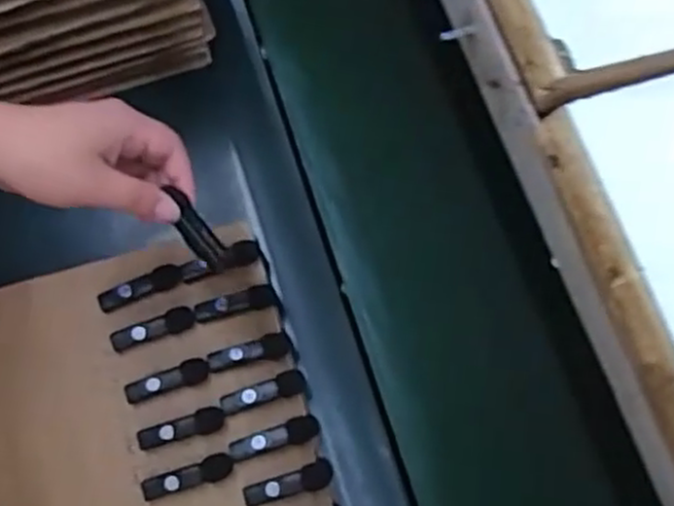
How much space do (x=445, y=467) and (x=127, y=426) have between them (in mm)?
250

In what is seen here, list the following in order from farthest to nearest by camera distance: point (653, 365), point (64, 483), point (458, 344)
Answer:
point (458, 344), point (64, 483), point (653, 365)

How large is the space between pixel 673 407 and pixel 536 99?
8.4cm

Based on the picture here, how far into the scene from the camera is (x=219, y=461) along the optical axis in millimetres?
557

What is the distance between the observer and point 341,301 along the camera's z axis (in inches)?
25.88

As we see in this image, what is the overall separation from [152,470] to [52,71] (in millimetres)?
336

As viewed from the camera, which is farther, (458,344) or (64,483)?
(458,344)

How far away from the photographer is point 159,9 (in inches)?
23.60

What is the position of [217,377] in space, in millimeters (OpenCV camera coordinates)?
(-93, 97, 582)

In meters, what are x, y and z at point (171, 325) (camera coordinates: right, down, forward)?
(-0.130, 0.057, 0.586)

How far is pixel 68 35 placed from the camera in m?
0.596

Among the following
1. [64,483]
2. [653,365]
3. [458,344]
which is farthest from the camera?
[458,344]

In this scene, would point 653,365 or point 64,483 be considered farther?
point 64,483

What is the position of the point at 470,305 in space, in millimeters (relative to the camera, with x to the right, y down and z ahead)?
(110, 43, 615)

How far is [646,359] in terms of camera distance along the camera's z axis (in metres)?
0.175

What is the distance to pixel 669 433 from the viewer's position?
171mm

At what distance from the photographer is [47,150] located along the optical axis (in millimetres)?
427

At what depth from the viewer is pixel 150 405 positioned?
0.573 meters

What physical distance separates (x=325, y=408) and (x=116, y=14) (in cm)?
35.8

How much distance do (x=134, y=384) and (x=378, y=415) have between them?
0.199m

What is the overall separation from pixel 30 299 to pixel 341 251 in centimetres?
26.2

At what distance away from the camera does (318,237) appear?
0.674m

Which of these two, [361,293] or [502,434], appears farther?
[361,293]
